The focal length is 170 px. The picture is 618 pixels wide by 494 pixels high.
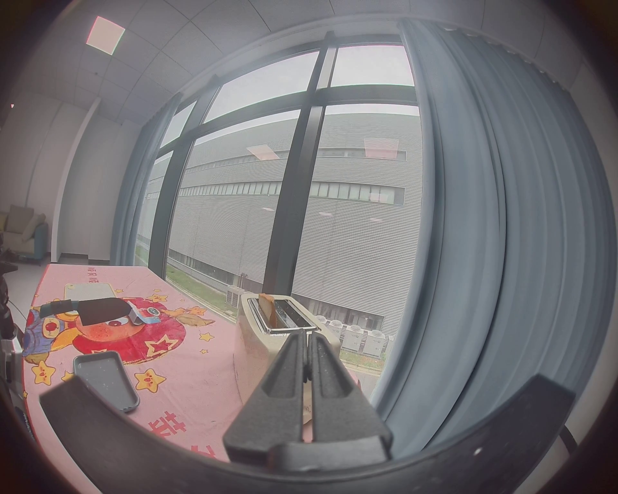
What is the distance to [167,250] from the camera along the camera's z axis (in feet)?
4.553

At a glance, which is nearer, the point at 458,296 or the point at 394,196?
the point at 458,296

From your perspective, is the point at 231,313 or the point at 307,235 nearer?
the point at 307,235

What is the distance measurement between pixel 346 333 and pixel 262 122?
4.743 ft

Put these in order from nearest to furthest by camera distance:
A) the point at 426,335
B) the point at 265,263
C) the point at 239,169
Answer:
the point at 426,335 → the point at 265,263 → the point at 239,169

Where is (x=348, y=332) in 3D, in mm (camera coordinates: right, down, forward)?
(183, 389, 699)

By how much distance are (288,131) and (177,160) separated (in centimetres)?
127.2

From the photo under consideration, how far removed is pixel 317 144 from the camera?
0.833m

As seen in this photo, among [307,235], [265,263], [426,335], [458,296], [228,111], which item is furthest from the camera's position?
[228,111]

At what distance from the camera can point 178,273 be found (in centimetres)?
125.9

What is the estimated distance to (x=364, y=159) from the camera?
0.742 meters

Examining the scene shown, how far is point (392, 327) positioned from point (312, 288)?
40.2cm

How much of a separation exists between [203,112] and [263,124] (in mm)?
1132

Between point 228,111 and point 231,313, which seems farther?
point 228,111

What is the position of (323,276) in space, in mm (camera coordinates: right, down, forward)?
(70, 138, 766)

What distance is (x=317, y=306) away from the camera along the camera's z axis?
761 millimetres

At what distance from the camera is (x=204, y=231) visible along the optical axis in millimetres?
1142

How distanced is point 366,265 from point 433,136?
0.565 meters

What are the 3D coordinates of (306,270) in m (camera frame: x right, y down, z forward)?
(-0.006, 0.116, 0.796)

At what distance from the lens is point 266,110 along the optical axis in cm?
100.1

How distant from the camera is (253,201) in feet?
3.218

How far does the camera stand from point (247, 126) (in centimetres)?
109.1

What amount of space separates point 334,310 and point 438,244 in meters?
0.510
